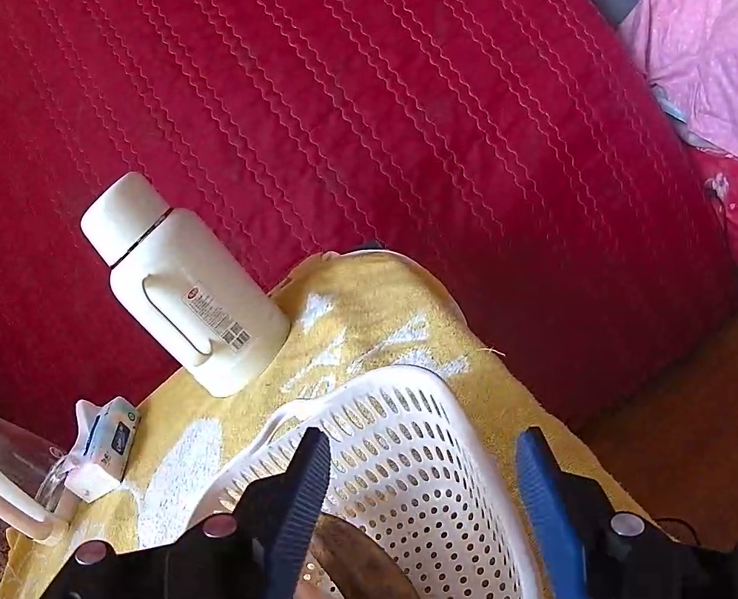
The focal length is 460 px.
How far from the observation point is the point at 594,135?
802 millimetres

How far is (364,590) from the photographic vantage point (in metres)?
0.163

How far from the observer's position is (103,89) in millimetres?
786

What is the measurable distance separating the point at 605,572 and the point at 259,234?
2.795 feet

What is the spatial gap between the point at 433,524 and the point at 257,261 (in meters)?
0.731

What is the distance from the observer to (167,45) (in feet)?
2.551

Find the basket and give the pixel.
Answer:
(462, 484)

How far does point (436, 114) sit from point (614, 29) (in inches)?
25.25

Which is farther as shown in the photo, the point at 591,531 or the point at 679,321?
the point at 679,321

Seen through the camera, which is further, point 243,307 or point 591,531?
point 243,307

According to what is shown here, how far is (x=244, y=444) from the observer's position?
0.370 metres

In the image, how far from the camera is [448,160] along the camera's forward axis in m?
0.825

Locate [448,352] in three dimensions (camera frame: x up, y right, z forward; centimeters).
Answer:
(-3.8, 5.7, 32.0)

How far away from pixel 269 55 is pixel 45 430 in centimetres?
104.1

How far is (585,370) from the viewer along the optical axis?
90.1cm

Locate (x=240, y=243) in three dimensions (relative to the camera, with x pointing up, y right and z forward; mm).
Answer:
(110, -252, 861)

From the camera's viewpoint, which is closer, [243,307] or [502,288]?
[243,307]

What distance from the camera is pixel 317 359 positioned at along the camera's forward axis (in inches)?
16.09
